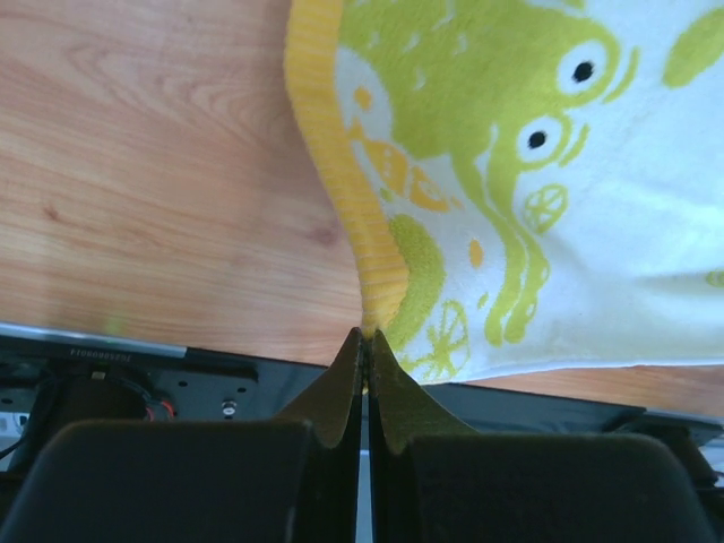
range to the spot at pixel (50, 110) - 175 mm
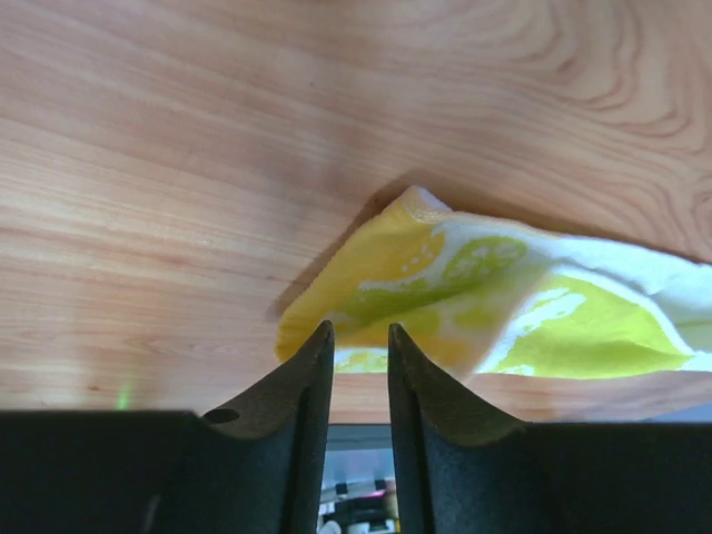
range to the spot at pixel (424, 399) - 82 mm
